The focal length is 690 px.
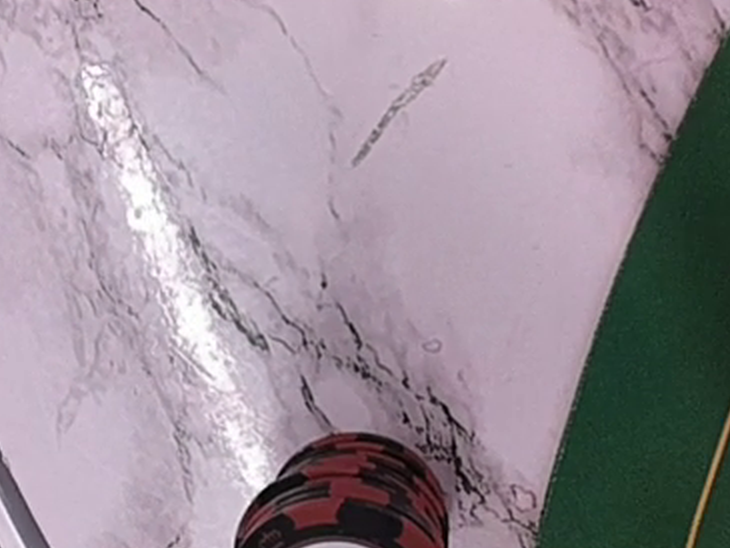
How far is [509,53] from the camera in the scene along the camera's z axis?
135 mm

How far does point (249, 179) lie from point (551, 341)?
7.2 cm

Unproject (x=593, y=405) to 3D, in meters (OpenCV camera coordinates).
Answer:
(0.049, 0.028, 0.140)

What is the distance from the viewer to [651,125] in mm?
135

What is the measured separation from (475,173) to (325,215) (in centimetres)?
3.2

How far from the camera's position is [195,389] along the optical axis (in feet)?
0.48

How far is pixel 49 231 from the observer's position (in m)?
0.14

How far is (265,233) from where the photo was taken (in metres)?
0.14

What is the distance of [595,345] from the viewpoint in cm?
13.9

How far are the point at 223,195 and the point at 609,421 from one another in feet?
0.31

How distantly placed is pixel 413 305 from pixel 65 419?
0.281 feet

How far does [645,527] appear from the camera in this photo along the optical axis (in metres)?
0.14

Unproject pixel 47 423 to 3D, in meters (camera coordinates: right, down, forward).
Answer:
(-0.076, 0.036, 0.150)

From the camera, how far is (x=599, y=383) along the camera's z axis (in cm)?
14.0

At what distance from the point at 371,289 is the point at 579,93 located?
0.196 feet

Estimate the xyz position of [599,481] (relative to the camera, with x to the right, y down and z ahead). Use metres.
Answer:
(0.052, 0.045, 0.141)

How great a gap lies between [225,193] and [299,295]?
1.04 inches

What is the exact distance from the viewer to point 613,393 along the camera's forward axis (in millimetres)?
139
